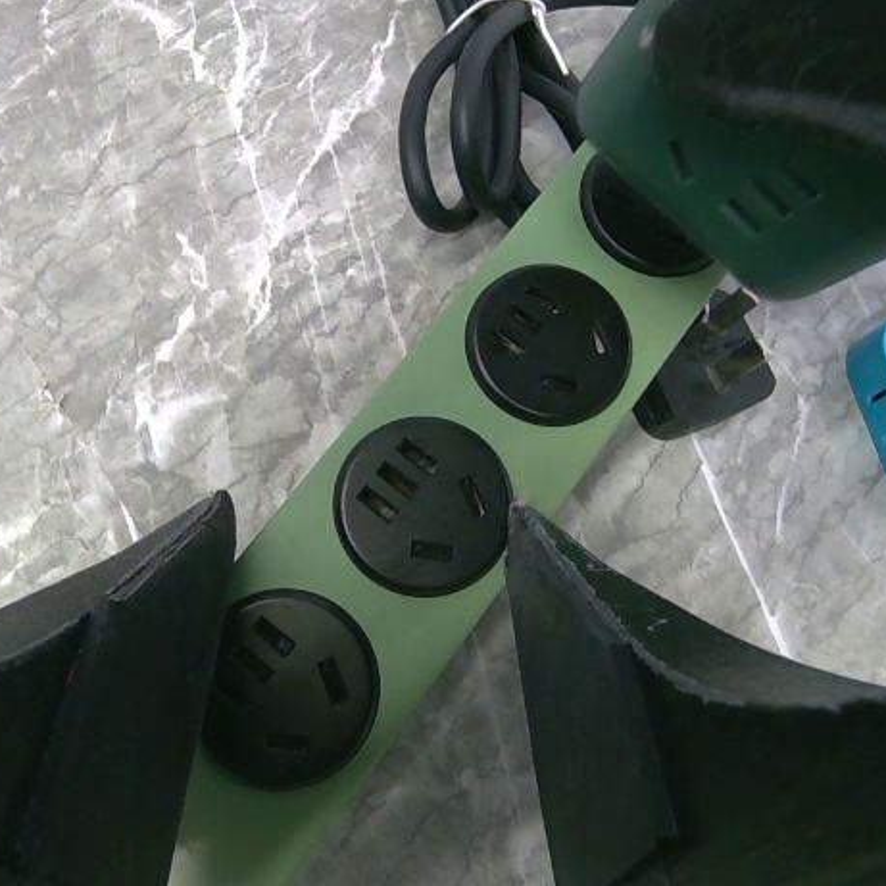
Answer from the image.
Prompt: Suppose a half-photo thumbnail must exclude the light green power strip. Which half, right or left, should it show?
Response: Right.

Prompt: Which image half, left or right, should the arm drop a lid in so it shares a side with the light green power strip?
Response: Left.

